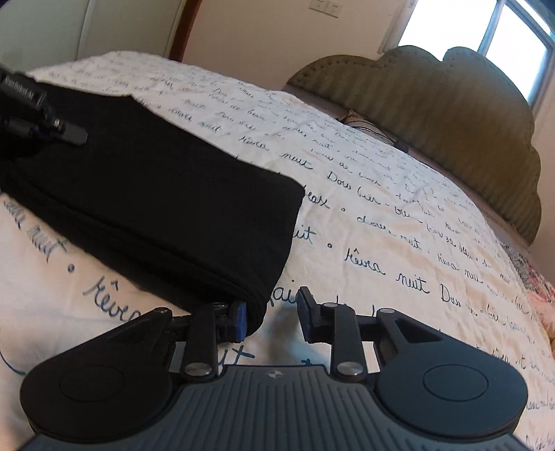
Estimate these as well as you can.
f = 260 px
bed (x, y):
(399, 222)
